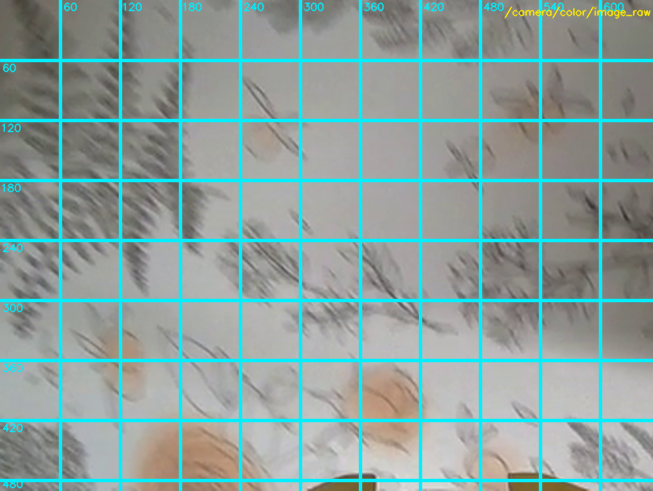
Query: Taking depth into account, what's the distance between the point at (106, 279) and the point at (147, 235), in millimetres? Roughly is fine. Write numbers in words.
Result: Eighteen millimetres
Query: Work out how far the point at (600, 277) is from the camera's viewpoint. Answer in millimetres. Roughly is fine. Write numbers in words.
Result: One hundred forty-three millimetres
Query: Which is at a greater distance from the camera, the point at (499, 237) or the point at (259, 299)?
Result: The point at (259, 299)
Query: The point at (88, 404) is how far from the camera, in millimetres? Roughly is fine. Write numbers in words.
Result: Two hundred twelve millimetres
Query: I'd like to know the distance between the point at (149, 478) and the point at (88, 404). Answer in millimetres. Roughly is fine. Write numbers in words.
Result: Twenty-six millimetres
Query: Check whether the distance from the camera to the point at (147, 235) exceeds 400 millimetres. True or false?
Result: False
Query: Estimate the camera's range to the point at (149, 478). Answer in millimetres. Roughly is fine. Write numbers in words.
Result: Two hundred four millimetres
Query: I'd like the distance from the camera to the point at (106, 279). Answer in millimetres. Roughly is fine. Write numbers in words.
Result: Two hundred six millimetres
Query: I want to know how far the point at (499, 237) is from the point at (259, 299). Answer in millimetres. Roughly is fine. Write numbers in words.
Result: Sixty millimetres
